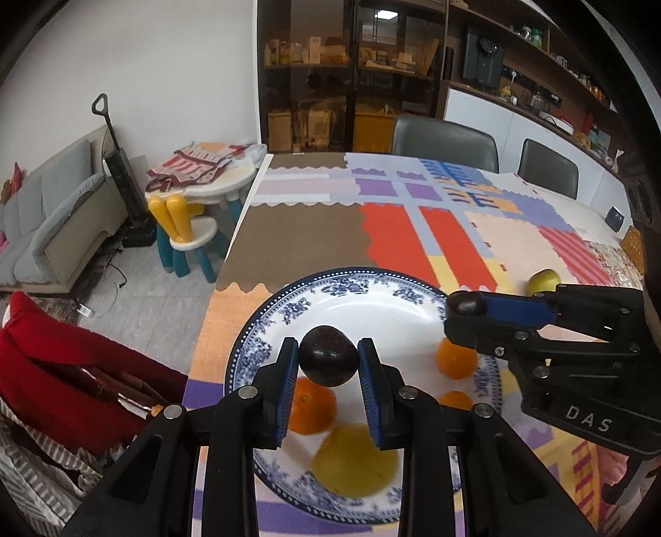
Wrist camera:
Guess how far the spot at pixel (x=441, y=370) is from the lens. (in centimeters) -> Approximately 17.9 cm.
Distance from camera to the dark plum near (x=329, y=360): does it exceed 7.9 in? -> No.
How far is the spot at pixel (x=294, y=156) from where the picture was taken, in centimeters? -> Approximately 52.7 cm.
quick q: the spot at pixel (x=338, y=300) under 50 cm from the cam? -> Yes.
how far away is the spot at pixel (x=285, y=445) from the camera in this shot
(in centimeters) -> Approximately 14.2 cm.
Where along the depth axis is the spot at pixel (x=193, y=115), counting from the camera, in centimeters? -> Approximately 114.2 cm.
